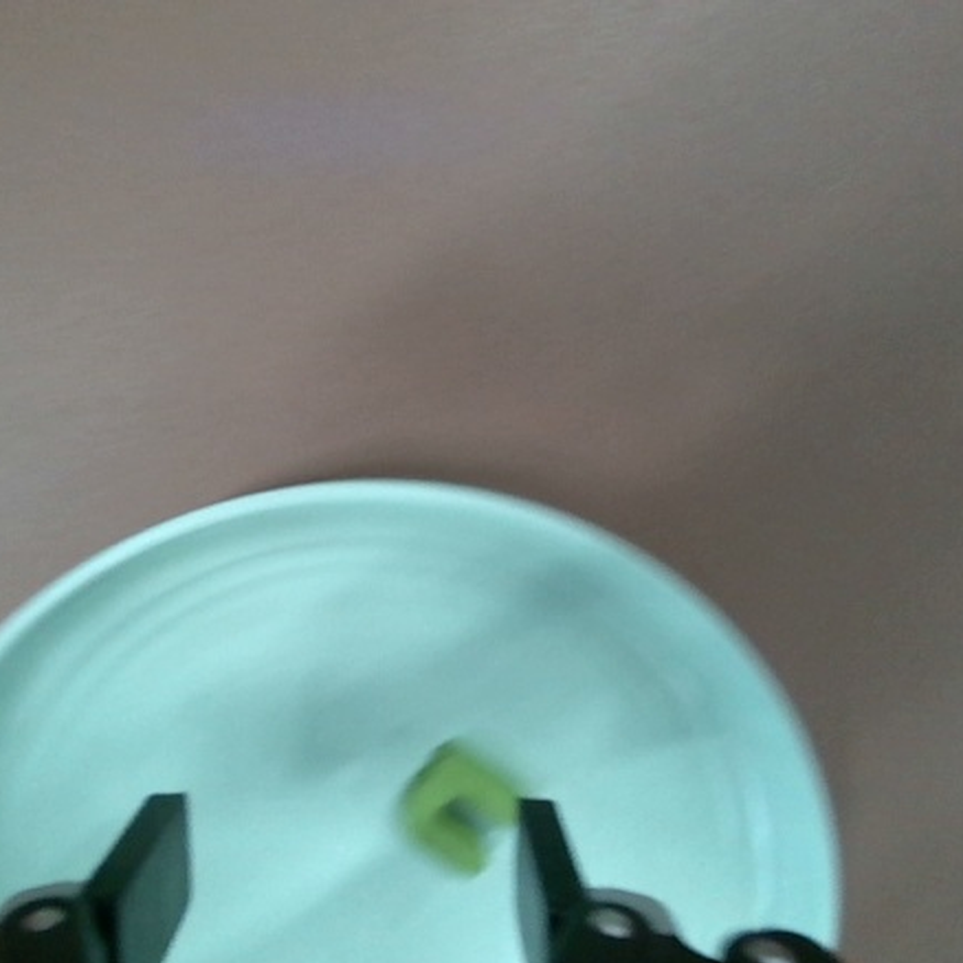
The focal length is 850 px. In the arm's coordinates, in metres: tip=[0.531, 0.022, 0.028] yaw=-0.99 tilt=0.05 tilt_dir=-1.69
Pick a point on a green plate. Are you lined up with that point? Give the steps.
Green plate: at (271, 654)
Where the gripper would land: (357, 783)
Error right in the picture ≈ -0.018 m
Error up in the picture ≈ 0.031 m
Picture right, in the arm's axes = (cos(yaw), sin(yaw)) = (cos(-0.99), sin(-0.99)) = (0.549, -0.836)
Picture up, in the arm's axes = (-sin(yaw), cos(yaw)) = (0.836, 0.549)
Move = error right × picture right + error up × picture up = -0.018 × (0.549, -0.836) + 0.031 × (0.836, 0.549) = (0.016, 0.032) m
Target = tip + move = (0.531, 0.022) + (0.016, 0.032) = (0.547, 0.054) m
Distance to move = √(0.016² + 0.032²) = 0.036 m
Lined up (within 0.02 m)? 0.036 ≥ 0.02, so no
